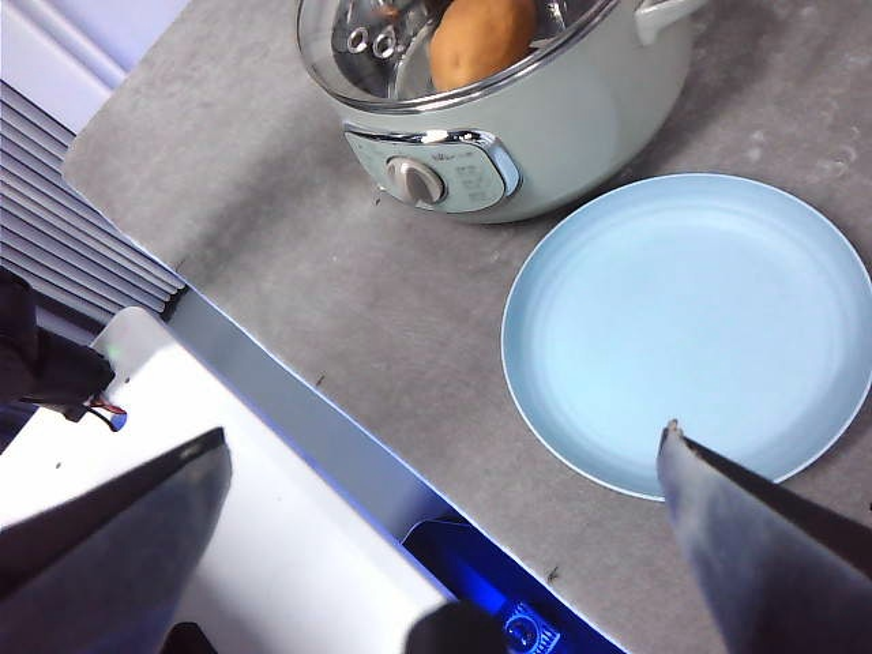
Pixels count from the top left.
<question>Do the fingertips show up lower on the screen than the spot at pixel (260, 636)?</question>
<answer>no</answer>
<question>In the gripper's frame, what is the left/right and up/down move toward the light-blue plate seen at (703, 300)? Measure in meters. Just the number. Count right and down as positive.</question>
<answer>[+0.154, +0.047]</answer>
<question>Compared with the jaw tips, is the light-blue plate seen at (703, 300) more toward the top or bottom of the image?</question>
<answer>top</answer>
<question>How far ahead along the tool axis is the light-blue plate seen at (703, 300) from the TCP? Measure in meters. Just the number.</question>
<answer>0.233</answer>
